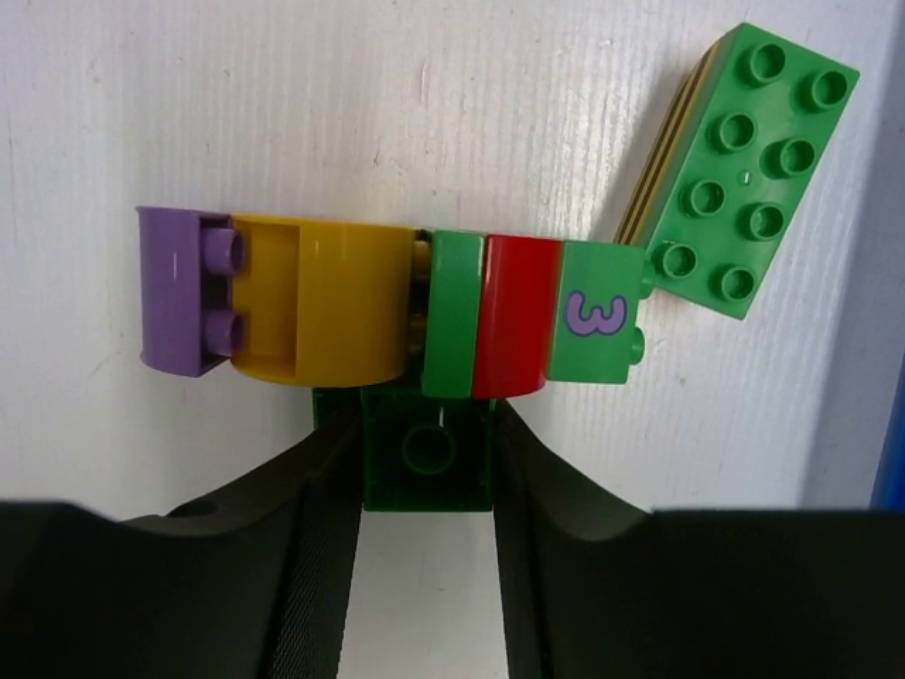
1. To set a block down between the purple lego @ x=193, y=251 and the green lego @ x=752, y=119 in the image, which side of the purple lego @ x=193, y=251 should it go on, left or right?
right
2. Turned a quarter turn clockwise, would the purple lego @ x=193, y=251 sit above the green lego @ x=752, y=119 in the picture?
yes
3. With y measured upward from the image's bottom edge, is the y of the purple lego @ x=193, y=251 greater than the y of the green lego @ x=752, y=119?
no
